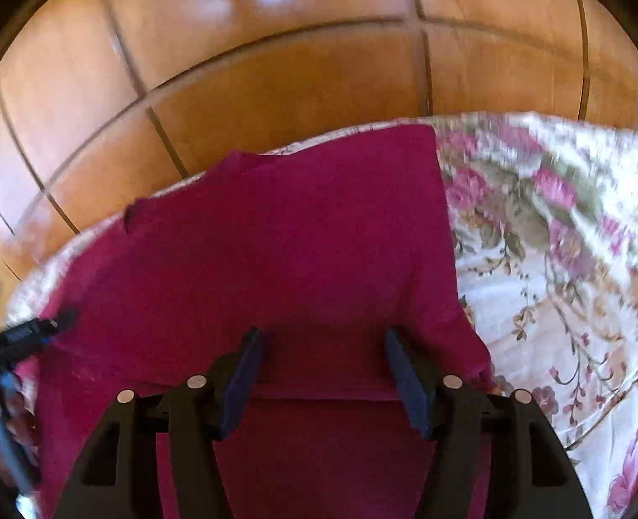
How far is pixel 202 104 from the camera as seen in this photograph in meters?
0.291

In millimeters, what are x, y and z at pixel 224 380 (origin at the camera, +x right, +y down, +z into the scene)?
(-32, 40, 75)

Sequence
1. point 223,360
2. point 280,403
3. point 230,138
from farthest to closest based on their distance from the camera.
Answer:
point 230,138, point 280,403, point 223,360

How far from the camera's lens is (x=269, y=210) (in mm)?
163

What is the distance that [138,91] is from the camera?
24.9 cm

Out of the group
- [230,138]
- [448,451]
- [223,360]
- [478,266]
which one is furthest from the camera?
[230,138]

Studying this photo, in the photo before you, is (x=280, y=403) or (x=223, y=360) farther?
(x=280, y=403)

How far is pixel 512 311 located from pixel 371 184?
11.5 centimetres

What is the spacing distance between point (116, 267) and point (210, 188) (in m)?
0.121

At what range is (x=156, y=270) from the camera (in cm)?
17.0

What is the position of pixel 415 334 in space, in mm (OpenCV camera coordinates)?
(45, 34, 109)

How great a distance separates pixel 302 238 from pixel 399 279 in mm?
60

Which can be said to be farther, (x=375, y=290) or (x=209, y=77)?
(x=209, y=77)

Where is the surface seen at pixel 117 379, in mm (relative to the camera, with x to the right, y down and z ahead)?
(-151, 87, 132)

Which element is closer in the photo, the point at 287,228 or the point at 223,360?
the point at 223,360

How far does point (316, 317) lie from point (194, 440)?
8.7 centimetres

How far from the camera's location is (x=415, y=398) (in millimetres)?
72

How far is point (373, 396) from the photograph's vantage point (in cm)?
10.2

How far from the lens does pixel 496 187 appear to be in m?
0.174

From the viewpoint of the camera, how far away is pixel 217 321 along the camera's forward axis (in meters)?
0.138

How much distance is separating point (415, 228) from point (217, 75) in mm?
326

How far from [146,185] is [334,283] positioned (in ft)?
1.407

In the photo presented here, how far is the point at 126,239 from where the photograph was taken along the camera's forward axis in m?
0.200
